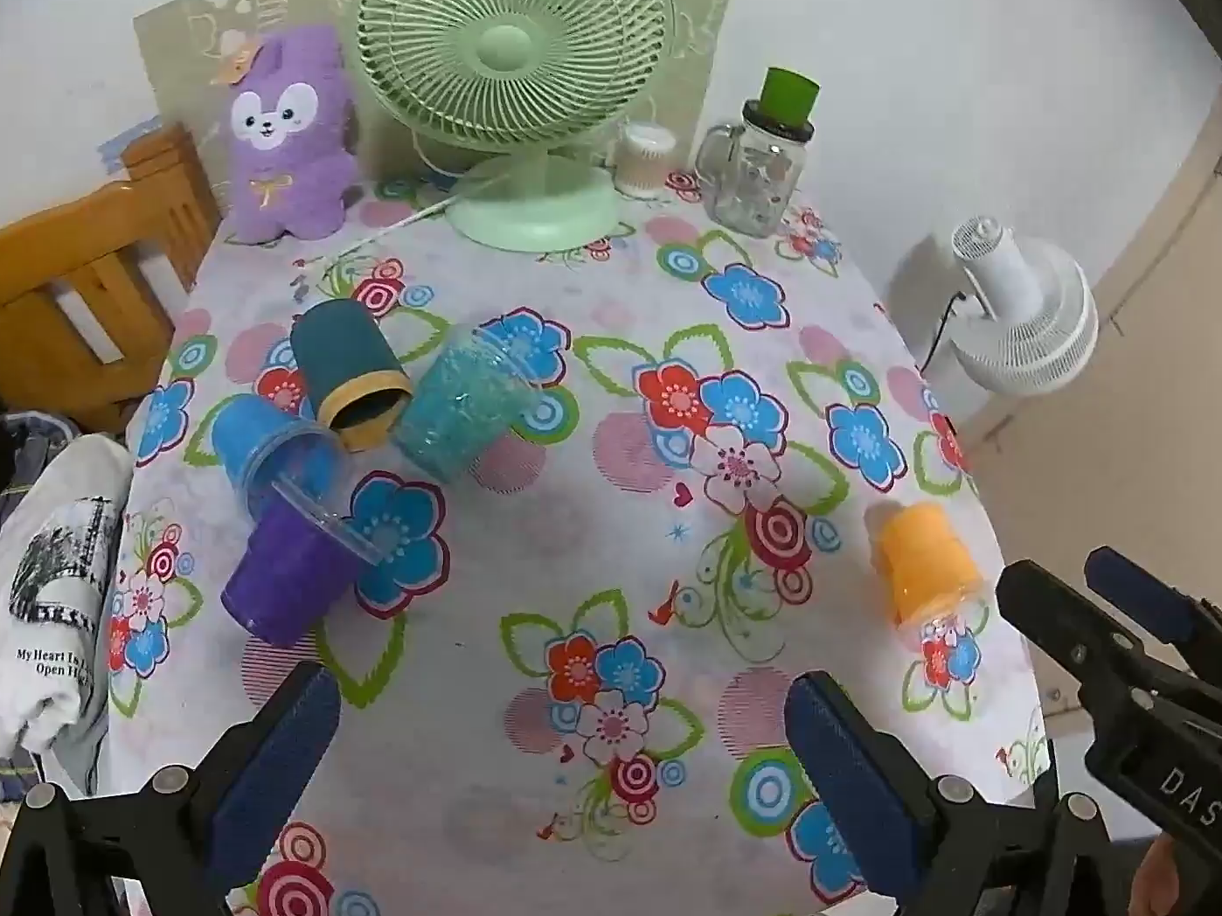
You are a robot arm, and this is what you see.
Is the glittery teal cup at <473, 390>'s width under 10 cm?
yes
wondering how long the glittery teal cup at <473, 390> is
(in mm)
~87 mm
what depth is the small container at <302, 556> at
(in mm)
~256 mm
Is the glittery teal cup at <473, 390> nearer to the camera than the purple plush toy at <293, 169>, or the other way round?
the glittery teal cup
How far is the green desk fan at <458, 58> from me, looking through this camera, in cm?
~24.8 cm
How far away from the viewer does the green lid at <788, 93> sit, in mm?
~348 mm
